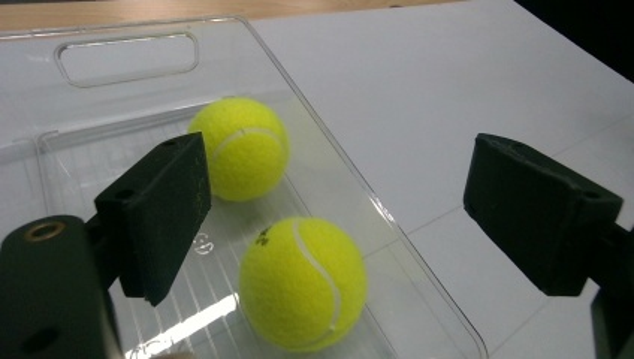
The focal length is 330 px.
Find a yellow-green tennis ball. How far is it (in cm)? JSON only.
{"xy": [302, 269], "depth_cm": 14.6}
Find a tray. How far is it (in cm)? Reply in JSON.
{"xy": [183, 63], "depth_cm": 30.7}
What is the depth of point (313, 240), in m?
0.154
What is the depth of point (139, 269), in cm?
6.9
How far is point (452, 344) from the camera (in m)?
0.205
